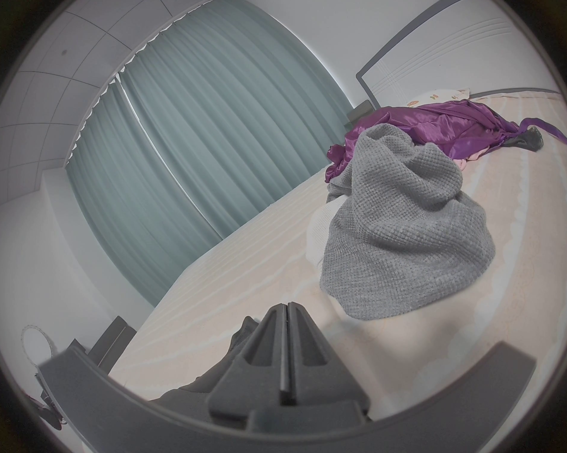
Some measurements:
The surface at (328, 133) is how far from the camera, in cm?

About 125.9 centimeters.

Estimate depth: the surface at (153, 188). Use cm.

About 123.2 centimeters.

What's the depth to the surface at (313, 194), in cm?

About 54.2 centimeters.

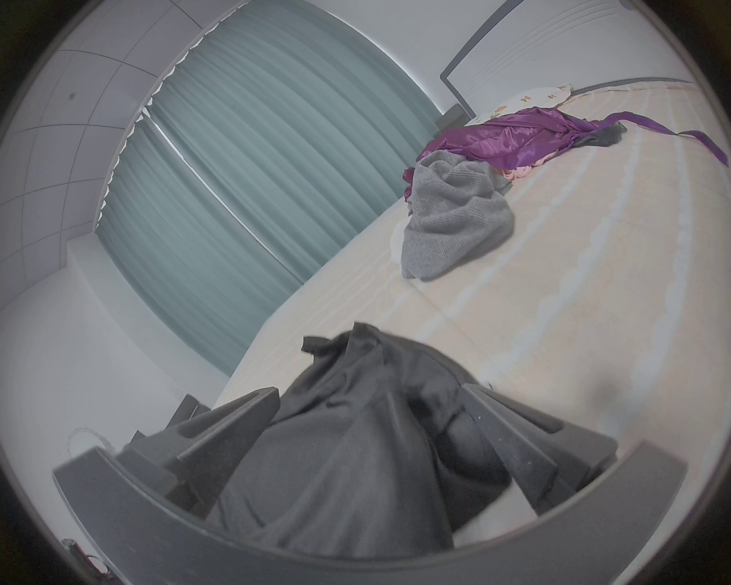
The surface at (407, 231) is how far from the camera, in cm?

About 29.0 centimeters.

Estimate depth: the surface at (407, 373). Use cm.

About 15.8 centimeters.

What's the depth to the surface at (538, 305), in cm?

About 11.7 centimeters.

